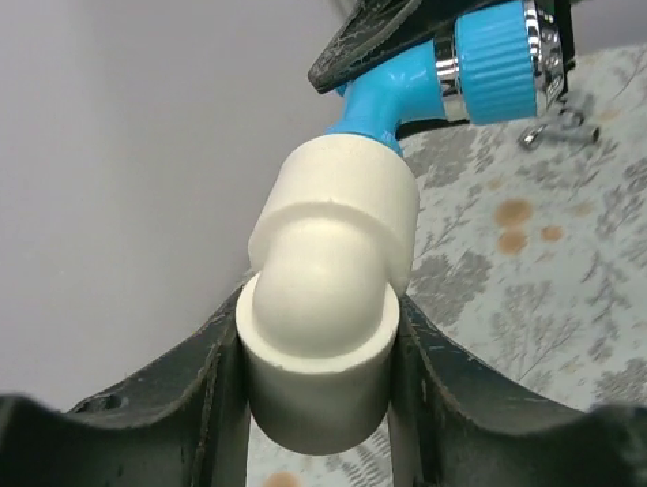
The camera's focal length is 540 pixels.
Operator: which one closer to camera, the point at (455, 258) or the white elbow fitting at (330, 262)?
Robot: The white elbow fitting at (330, 262).
Operator: Find the depth of the point at (387, 258).
Robot: 0.122 m.
Operator: So how far away from us is the point at (14, 217) in this picture?
Robot: 0.539 m.
Operator: What's the depth of the point at (556, 178) in this frame?
Robot: 0.563 m.
